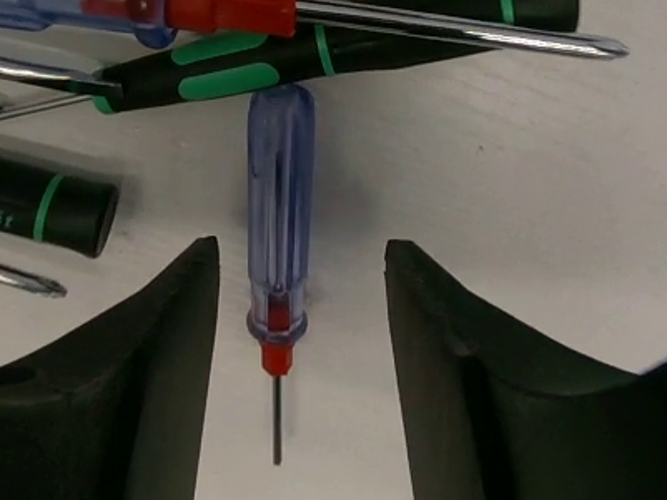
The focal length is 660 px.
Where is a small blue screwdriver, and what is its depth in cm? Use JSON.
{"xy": [281, 170], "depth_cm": 14.3}
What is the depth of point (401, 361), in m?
0.129
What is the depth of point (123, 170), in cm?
15.5
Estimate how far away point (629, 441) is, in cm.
4.5
